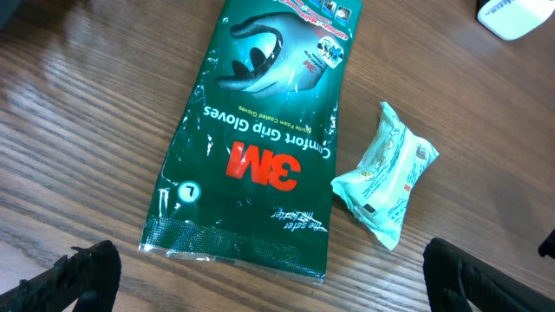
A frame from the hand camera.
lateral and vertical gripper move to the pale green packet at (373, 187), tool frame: Right: 3.3in and down: 2.3in.
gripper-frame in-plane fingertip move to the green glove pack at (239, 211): Left: 1.1in and down: 2.3in.
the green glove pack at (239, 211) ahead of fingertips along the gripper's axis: 3.9in.
